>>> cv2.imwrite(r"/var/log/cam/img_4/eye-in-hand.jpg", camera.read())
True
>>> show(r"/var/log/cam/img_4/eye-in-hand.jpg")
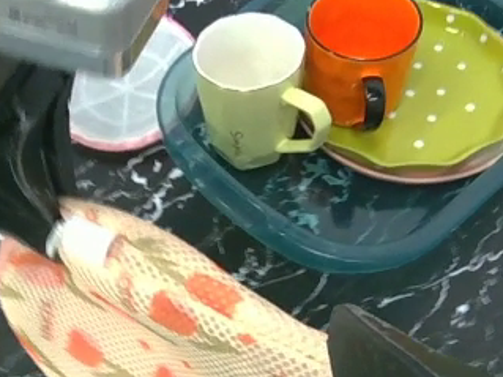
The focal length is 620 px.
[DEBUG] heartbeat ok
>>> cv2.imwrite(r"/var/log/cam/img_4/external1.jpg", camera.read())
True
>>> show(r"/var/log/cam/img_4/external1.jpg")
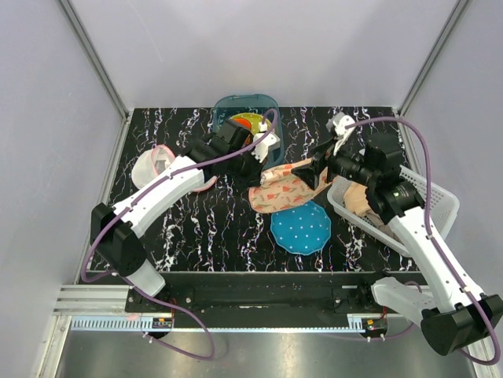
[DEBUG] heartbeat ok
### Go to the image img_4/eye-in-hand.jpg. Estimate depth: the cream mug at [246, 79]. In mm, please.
460mm.

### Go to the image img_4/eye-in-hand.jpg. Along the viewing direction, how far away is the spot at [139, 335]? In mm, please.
270mm.

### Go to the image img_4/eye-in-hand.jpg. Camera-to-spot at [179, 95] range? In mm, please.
504mm.

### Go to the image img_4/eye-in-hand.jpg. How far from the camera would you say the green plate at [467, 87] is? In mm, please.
575mm.

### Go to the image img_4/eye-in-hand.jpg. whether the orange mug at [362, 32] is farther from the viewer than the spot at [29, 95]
Yes.

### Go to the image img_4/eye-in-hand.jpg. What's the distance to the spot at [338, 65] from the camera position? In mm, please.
486mm.

